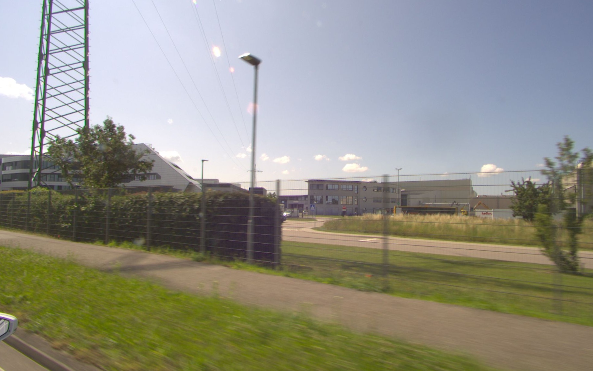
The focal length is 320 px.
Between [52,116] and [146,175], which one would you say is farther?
[52,116]

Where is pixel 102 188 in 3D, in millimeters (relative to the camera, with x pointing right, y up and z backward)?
(-8225, -128, -13561)

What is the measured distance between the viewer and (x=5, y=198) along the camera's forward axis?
1838 cm

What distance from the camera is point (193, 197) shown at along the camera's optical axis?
32.1 feet

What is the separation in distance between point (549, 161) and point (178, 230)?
12977 mm

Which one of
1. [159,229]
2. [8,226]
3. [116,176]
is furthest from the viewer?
[8,226]

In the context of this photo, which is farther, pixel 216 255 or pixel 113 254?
pixel 113 254

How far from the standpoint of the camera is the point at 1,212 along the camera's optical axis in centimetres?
1868

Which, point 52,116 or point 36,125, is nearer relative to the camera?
point 36,125

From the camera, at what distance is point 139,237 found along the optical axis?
12.1 metres

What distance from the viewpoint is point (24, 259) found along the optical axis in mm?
6986

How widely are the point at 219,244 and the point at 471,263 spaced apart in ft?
33.4

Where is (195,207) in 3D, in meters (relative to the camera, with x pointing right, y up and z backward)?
(-2.99, -0.64, -9.48)

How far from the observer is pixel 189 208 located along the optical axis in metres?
9.70

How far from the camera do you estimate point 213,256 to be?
9.06m

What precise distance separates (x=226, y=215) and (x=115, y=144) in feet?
30.9

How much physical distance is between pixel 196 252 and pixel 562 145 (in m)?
13.2

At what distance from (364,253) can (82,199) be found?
12.5 m

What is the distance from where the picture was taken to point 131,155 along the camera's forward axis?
51.8ft

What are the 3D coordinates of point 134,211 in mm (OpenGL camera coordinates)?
(-5769, -910, -11355)

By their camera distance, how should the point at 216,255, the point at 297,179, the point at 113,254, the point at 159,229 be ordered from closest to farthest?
the point at 297,179
the point at 216,255
the point at 113,254
the point at 159,229

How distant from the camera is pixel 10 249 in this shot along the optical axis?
8244 millimetres

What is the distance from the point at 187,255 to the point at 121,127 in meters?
10.4
